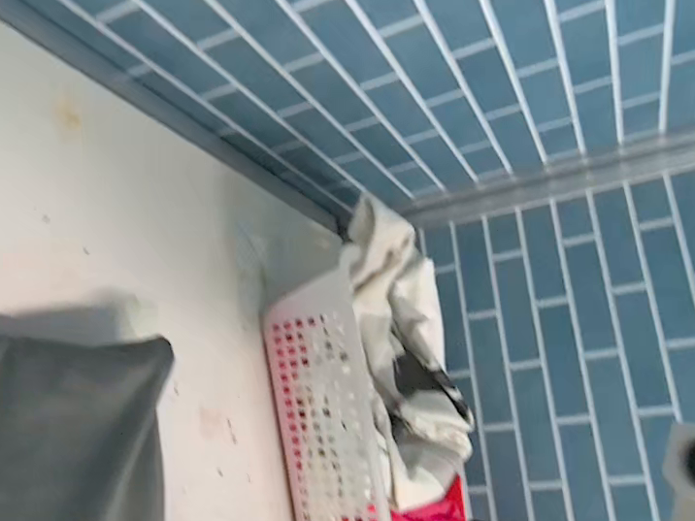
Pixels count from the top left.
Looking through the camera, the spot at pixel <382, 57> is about 53.8 cm away.
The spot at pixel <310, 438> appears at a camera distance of 57.5 cm.
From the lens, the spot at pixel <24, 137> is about 38.4 cm away.
